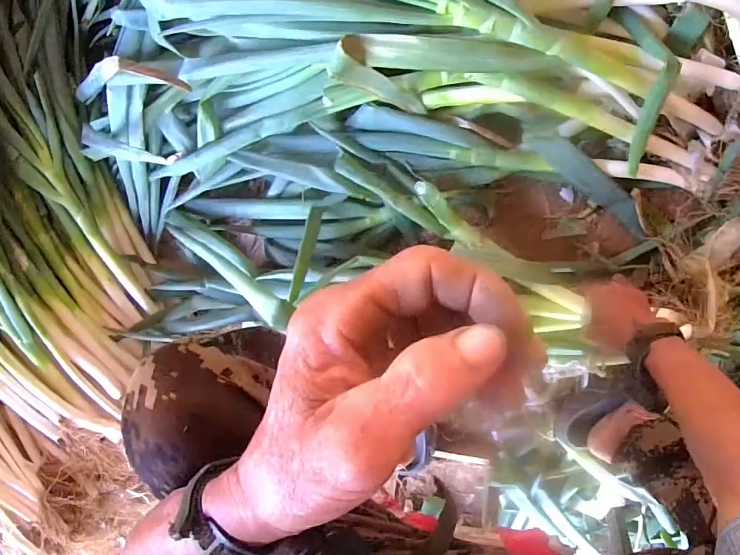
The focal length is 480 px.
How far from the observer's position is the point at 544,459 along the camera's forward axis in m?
0.706

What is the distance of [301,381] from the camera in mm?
161

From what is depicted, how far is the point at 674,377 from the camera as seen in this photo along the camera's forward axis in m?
0.379

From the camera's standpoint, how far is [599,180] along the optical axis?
1.823 ft

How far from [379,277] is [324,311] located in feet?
0.074

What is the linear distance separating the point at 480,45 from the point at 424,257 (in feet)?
1.172

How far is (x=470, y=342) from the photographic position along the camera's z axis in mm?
150

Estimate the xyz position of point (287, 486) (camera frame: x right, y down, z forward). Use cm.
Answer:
(-3.4, 7.2, 15.6)

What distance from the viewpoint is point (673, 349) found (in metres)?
0.391

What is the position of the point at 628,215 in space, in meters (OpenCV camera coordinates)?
(0.355, -0.088, 0.584)

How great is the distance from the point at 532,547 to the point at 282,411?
47.6cm

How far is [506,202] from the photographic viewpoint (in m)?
0.635

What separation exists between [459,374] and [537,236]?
0.517 meters

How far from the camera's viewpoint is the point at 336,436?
0.146 metres

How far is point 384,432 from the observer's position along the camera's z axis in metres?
0.143

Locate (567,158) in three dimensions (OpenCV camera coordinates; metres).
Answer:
(0.243, -0.152, 0.544)
